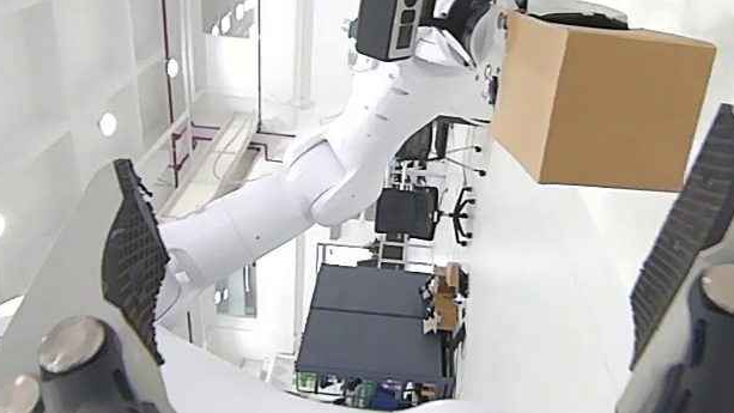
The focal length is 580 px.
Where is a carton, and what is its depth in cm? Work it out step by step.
Location: (606, 104)
Edges: (587, 186), (611, 27)
Size in pixels = sqrt((611 - 587)^2 + (186 - 27)^2) = 161 px
Physical size ≈ 8.6 cm
Depth = focal length * physical size / size in pixels = 580 * 8.6 / 161 = 31.0 cm
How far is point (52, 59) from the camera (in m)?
5.15
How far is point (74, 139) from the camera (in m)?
5.57
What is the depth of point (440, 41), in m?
0.48
